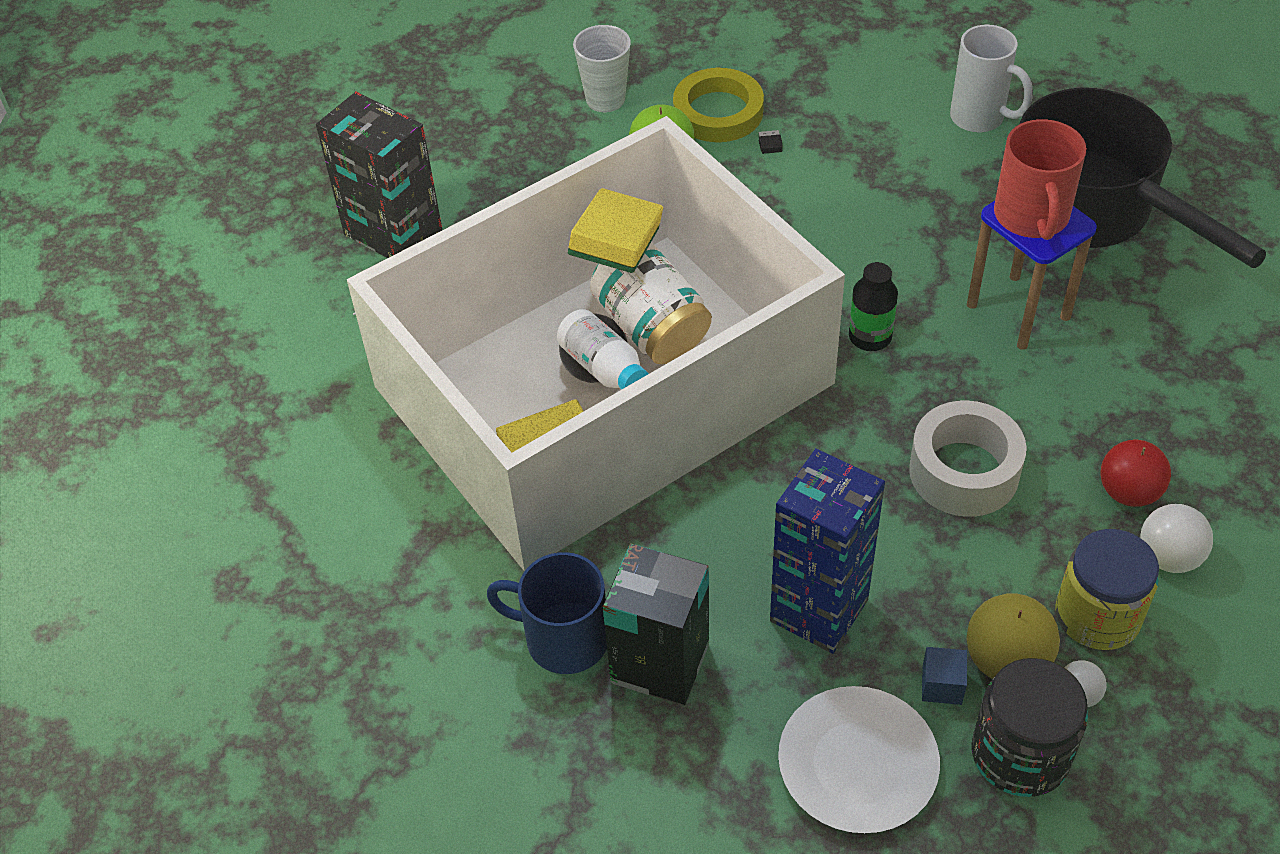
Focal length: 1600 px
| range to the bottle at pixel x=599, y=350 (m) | 1.59 |
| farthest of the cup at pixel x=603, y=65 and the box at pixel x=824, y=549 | cup |
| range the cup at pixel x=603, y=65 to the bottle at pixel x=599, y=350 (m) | 0.50 |
